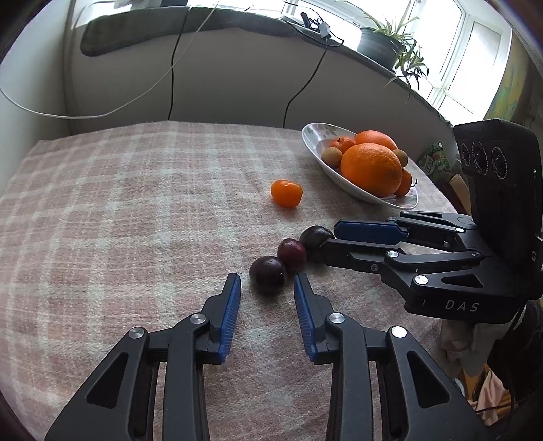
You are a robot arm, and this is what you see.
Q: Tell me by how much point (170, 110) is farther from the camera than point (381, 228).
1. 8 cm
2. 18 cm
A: 2
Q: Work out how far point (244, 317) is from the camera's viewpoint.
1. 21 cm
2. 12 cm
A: 2
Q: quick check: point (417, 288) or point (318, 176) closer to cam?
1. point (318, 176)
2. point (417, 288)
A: 2
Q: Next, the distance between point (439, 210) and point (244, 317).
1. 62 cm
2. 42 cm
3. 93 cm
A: 2
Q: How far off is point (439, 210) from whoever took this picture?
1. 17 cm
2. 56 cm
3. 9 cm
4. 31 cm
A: 4
